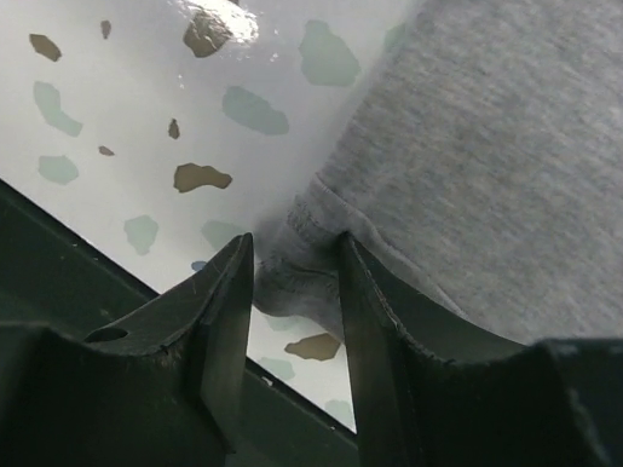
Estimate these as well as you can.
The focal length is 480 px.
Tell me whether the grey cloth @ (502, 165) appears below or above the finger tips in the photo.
above
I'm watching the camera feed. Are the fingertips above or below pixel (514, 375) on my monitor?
above
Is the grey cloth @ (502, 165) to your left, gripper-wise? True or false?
false
